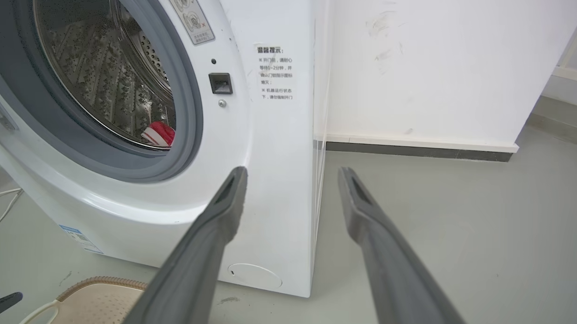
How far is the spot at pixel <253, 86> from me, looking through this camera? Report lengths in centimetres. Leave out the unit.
21.4
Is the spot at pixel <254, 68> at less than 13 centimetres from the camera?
no
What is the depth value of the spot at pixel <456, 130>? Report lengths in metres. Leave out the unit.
0.790
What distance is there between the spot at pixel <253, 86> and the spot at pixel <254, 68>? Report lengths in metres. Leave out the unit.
0.016
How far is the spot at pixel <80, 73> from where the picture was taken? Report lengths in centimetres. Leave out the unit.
49.7
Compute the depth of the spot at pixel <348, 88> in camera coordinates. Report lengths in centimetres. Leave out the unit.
78.7
